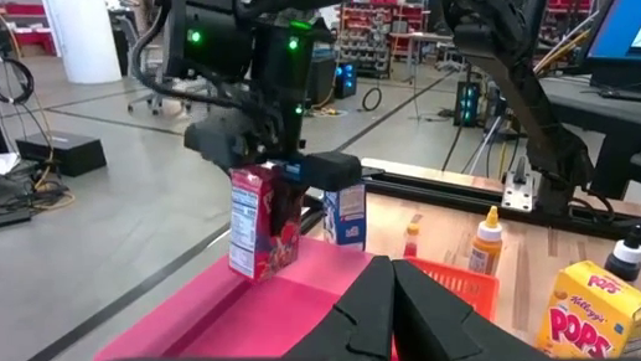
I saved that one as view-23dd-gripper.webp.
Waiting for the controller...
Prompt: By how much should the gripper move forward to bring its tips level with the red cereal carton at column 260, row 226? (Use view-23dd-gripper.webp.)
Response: 28.5 centimeters

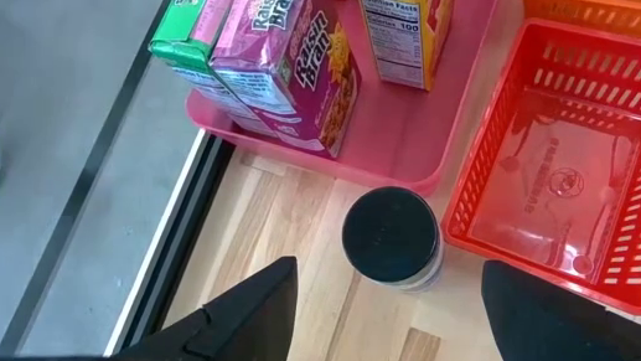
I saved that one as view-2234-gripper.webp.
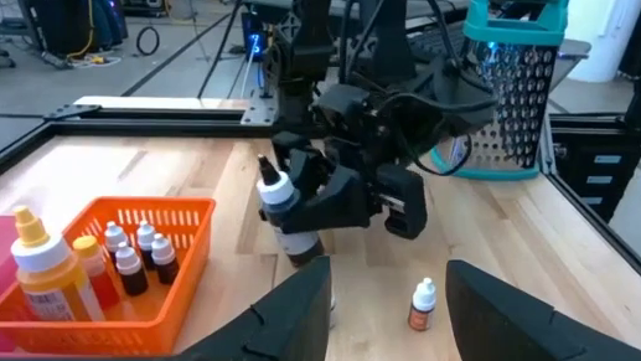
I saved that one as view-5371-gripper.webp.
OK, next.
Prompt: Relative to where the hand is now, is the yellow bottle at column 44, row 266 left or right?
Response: left

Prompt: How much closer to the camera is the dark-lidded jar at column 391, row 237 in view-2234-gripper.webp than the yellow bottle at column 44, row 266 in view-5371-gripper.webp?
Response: 6.7 centimeters

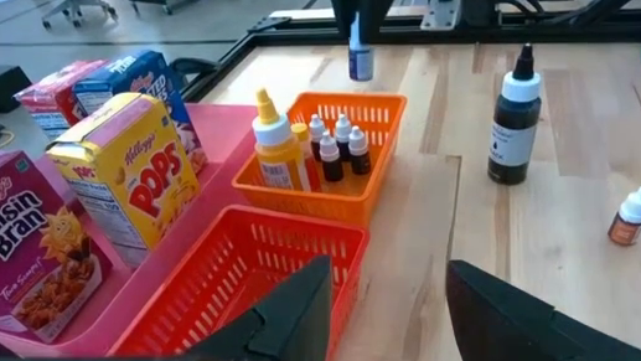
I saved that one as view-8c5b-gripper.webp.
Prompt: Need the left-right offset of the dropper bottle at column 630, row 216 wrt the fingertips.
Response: right by 18.6 centimeters

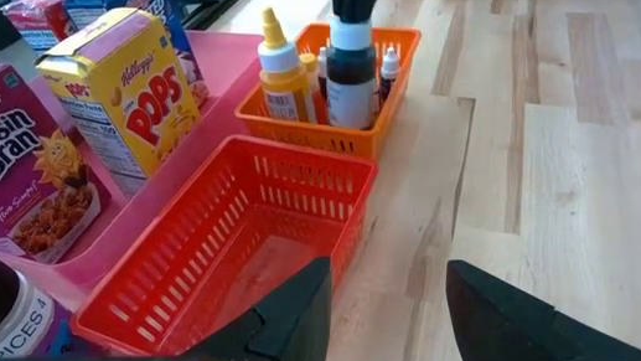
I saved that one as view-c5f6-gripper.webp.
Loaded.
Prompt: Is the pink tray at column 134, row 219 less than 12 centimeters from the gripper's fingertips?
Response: no

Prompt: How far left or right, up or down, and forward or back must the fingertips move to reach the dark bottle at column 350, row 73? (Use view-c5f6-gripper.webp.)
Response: left by 1.3 centimeters, up by 4.6 centimeters and forward by 19.1 centimeters

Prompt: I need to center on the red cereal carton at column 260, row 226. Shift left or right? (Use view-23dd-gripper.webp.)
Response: left

